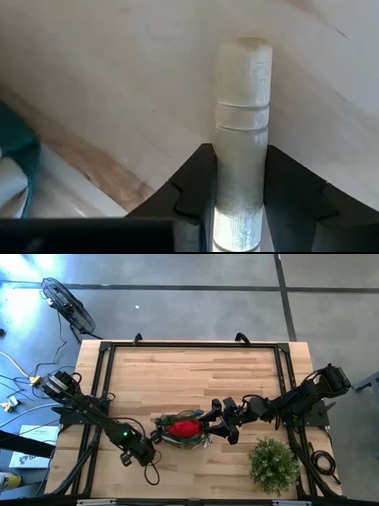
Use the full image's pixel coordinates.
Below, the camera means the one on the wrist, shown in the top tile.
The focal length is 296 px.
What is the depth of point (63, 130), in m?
0.113
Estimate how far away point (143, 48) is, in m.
0.103
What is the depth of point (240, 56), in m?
0.090
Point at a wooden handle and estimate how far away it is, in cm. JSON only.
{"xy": [242, 138], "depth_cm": 9.4}
